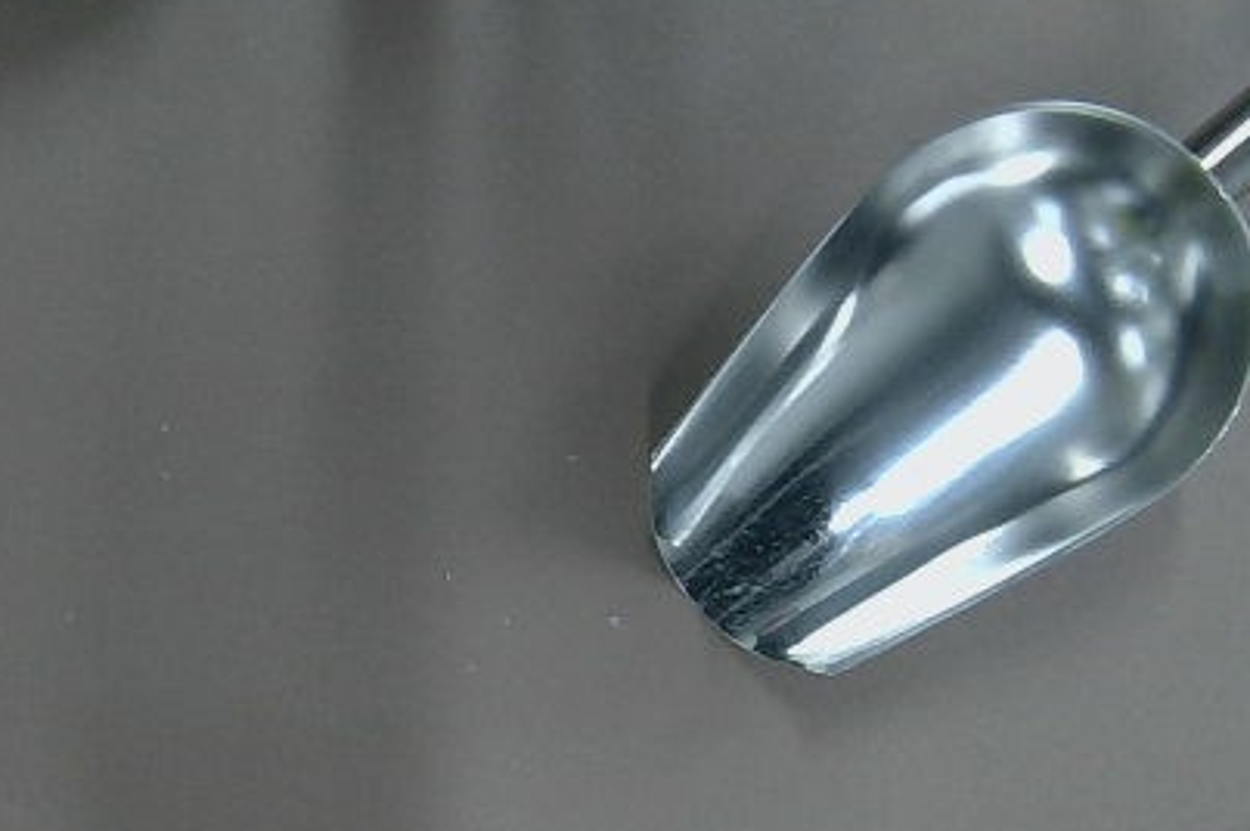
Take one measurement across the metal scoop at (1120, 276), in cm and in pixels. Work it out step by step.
Actual span ≈ 9.0 cm
Edges: (1026, 106), (1214, 445)
Span in the image = √((1214 - 1026)² + (445 - 106)²) = 388 px
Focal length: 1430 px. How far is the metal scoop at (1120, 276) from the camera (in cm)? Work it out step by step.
Depth = focal length × actual span / span in the image = 1430 × 9.0 / 388 = 33.2 cm
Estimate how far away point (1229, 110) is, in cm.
32.8
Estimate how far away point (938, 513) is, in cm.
34.8
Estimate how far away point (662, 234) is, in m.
0.371
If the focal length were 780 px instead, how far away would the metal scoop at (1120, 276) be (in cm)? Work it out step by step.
Depth = focal length × actual span / span in the image = 780 × 9.0 / 388 = 18.1 cm
